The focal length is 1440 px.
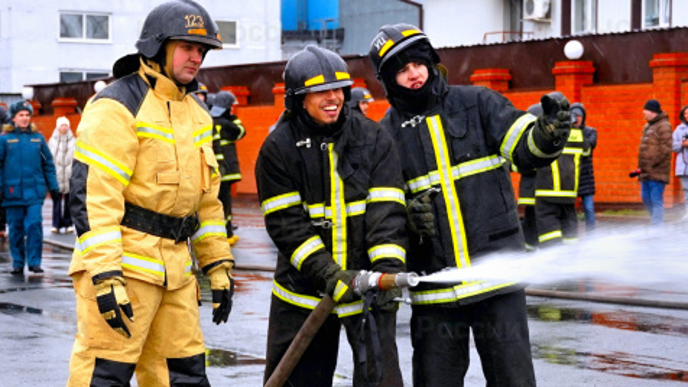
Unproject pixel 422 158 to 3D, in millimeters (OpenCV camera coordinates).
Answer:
(344, -155, 6361)

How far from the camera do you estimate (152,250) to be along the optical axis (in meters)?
5.72

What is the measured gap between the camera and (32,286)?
1474cm

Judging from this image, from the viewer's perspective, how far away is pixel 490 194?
635 centimetres

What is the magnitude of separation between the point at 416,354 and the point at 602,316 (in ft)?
20.8

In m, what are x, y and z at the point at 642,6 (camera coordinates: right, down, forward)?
(6.83, -4.28, 33.70)

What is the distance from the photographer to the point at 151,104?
5.81 metres

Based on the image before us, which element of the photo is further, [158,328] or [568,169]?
[568,169]

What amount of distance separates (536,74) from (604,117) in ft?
6.22

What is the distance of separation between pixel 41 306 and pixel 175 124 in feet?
24.8

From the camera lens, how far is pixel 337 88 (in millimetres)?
6114

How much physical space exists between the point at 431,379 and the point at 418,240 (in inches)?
24.1

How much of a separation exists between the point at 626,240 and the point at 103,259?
961 cm

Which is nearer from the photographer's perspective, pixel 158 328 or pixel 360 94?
pixel 158 328

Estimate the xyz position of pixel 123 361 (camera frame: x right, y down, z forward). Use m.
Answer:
(-0.88, 0.67, 5.70)

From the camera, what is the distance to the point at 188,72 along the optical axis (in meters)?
5.92

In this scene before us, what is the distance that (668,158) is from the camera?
60.4 ft

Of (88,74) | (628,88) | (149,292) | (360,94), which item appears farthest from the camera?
(88,74)

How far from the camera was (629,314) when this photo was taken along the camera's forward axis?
41.4ft

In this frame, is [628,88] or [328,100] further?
[628,88]

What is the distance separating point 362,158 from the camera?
611 cm

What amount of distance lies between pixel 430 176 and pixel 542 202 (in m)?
9.64

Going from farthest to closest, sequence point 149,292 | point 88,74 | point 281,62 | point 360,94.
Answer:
1. point 88,74
2. point 281,62
3. point 360,94
4. point 149,292
